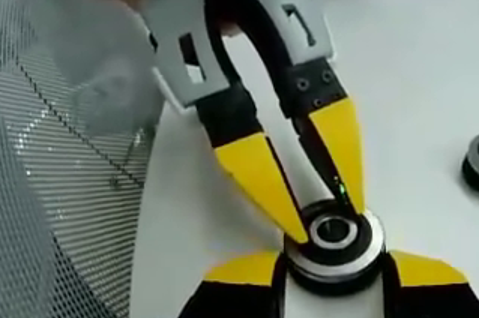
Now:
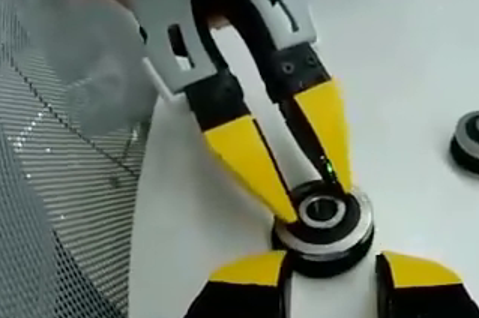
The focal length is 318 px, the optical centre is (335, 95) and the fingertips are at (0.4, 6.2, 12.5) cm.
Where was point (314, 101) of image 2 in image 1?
[329, 119]
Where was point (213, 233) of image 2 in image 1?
[219, 246]
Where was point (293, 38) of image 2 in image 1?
[309, 52]
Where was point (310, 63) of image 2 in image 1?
[325, 80]
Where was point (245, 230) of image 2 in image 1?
[252, 245]
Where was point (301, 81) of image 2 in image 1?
[316, 99]
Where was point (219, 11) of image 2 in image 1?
[232, 19]
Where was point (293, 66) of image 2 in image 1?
[308, 83]
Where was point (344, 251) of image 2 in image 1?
[354, 273]
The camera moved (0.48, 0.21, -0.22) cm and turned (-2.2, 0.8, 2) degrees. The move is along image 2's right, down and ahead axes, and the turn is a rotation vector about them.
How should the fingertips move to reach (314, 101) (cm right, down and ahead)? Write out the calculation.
Same point in image 1: (329, 119)
Lens distortion: small
With the camera's turn undone = (329, 119) rotated by (2.2, -0.8, -2) degrees = (325, 107)
Shift in x = 325 - 314 = 11 px
Pixels from centre = 325 - 335 = -10 px
Depth = (focal length · move right - pixels from centre · move ahead) / shift = (318 · 0.48 - (-10) · (-0.22)) / 11 = (152.64 - 2.2) / 11 = 150.44 / 11 = 13.7 cm
Right of the camera = (x - centre x) · depth / focal length = (314 - 335) · 13.7 / 318 = -0.9 cm
Down from the camera = (y - centre y) · depth / focal length = (101 - 95) · 13.7 / 318 = 0.3 cm
Offset = (right, down, depth) - fingertips = (-0.9, 0.3, 13.7) - (0.4, 6.2, 12.5) = (-1.3, -5.9, 1.2) cm
Between the fingers? no
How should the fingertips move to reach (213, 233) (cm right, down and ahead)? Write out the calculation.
Same point in image 1: (219, 246)
Lens distortion: too large to triangulate
Depth by eye ≈ 13.5 cm
Right of the camera ≈ -5.8 cm
Down from the camera ≈ 6.6 cm
Offset = (right, down, depth) - fingertips = (-5.8, 6.6, 13.5) - (0.4, 6.2, 12.5) = (-6.2, 0.4, 1.0) cm
Between the fingers? no
